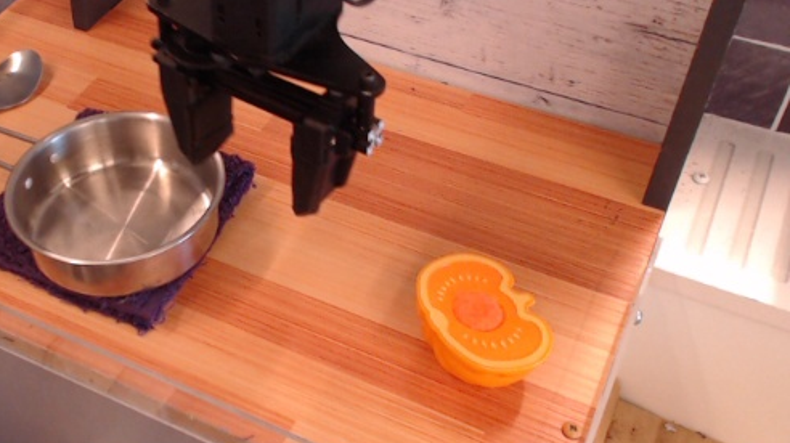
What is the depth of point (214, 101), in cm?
39.6
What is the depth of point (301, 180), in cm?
36.3
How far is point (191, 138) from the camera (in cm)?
39.4
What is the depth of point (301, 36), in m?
0.35
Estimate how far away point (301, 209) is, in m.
0.38
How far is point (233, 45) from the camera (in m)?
0.35
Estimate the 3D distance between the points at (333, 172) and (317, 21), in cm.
6.0
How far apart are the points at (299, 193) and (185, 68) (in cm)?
6.4
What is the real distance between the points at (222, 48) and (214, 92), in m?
0.05
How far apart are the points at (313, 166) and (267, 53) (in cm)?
4.4
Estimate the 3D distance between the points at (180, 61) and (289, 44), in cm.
5.0
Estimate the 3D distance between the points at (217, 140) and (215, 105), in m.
0.02
